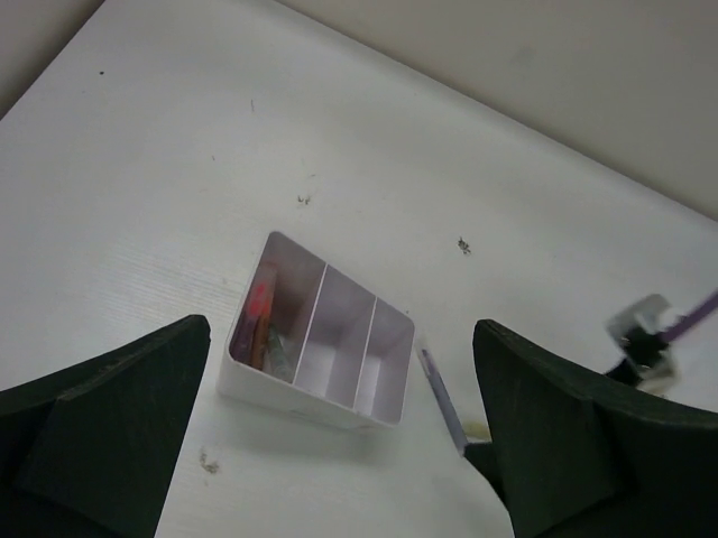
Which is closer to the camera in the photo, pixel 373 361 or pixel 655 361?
pixel 655 361

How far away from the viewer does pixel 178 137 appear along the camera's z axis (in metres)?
0.45

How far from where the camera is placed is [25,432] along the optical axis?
0.223 ft

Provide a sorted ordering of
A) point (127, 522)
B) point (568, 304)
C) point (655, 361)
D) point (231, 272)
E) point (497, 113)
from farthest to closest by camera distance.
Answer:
point (497, 113)
point (568, 304)
point (231, 272)
point (655, 361)
point (127, 522)

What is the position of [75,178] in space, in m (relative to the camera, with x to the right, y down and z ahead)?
(-0.254, -0.089, 0.395)

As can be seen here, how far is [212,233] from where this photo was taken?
1.376 ft

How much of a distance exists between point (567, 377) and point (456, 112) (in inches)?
23.17

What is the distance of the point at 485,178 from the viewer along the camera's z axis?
580 mm

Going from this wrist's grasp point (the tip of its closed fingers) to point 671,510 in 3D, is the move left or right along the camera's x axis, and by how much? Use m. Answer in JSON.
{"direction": "right", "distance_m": 0.049}

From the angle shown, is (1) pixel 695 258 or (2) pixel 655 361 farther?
(1) pixel 695 258

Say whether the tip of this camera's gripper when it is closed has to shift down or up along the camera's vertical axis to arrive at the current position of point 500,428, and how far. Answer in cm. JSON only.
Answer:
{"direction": "down", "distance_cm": 2.5}

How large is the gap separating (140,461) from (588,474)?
0.10 metres

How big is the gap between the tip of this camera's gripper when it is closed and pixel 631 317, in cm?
19.5

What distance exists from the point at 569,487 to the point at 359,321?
0.28 meters

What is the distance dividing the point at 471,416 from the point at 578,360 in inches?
6.64

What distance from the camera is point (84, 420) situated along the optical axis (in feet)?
0.27

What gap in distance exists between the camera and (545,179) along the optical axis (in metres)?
0.62

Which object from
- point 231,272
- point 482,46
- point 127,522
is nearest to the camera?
point 127,522

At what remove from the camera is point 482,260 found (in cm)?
52.1

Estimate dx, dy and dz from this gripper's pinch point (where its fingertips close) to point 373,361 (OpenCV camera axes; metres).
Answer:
(0.023, 0.065, 0.271)

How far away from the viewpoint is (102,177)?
15.91 inches

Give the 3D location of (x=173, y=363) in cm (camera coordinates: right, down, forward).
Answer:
(-5.1, 2.5, 12.2)

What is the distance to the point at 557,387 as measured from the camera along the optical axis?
3.44 inches

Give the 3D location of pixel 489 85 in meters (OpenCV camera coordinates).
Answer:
(0.196, -0.275, 0.629)

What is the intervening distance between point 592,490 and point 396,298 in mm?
386

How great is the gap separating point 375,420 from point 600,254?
450 millimetres

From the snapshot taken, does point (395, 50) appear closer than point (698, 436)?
No
